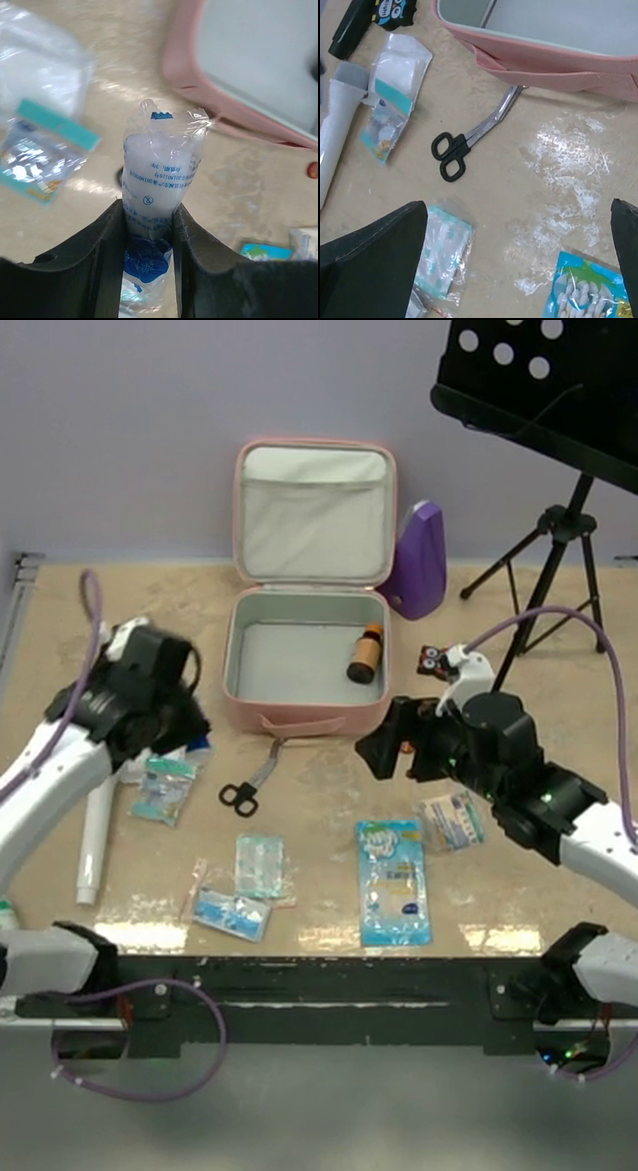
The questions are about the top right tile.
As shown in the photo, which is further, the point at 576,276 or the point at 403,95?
the point at 403,95

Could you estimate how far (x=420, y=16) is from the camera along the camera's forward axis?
1.610 ft

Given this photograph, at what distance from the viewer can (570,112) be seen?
33.3cm

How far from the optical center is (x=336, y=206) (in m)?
0.508

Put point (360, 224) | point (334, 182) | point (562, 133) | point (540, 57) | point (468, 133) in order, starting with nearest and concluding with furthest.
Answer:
1. point (540, 57)
2. point (562, 133)
3. point (468, 133)
4. point (360, 224)
5. point (334, 182)

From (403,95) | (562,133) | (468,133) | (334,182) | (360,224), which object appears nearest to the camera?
(562,133)

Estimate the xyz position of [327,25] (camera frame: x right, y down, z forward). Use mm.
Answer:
(-261, -231, 624)

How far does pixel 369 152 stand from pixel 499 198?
0.224 m

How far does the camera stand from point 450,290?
0.369 meters

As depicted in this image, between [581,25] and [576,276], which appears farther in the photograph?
[581,25]

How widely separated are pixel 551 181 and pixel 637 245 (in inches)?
8.75

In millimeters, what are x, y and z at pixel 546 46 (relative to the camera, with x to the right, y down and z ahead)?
(53, -89, 266)

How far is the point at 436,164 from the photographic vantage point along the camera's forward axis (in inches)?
16.44

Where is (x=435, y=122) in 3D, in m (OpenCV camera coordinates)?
(-0.052, -0.045, 0.432)

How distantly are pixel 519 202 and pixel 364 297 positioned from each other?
261mm

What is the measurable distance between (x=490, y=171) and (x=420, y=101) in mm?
151

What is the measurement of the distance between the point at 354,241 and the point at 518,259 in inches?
10.09

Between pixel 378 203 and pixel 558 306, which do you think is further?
pixel 378 203

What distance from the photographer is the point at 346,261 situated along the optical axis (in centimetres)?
8.6

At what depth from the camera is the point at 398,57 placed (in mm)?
470

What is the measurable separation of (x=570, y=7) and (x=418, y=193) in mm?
274

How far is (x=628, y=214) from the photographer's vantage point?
119 millimetres

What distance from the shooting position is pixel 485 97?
0.397 meters
